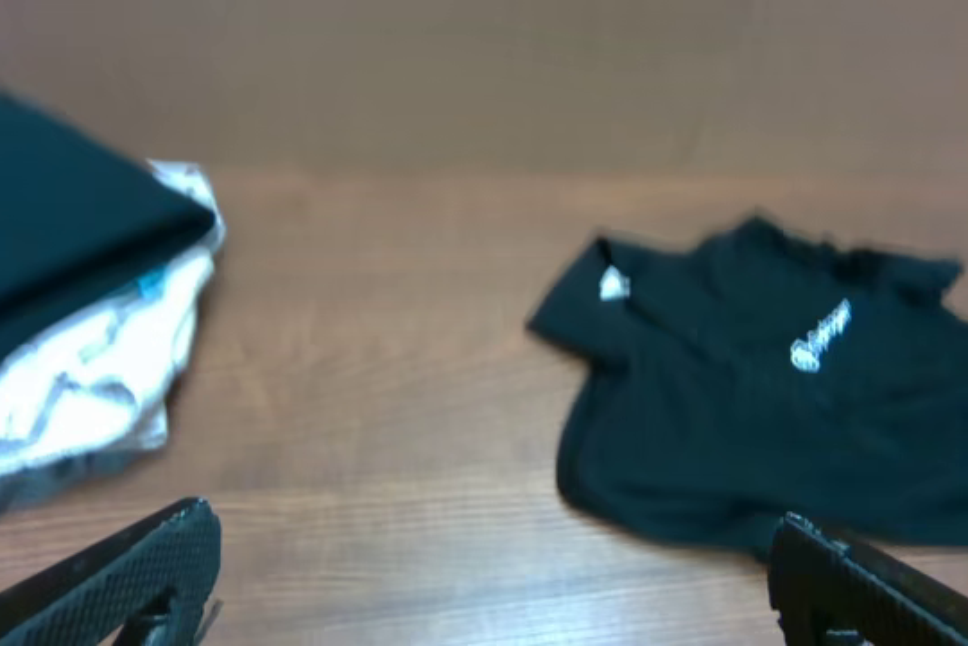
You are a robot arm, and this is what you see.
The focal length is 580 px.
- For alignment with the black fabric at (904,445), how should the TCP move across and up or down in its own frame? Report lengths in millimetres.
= right: 299; down: 195
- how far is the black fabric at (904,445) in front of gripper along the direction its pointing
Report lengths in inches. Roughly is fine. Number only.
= 11
